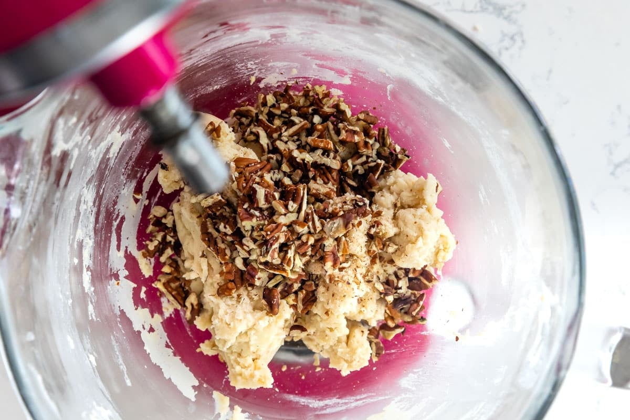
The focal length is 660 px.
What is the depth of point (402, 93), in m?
0.32
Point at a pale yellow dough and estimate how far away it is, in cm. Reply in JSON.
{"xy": [334, 295], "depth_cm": 29.9}
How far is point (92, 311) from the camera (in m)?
0.31
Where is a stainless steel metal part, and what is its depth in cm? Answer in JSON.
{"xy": [185, 142], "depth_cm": 22.6}
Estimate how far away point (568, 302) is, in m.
0.28
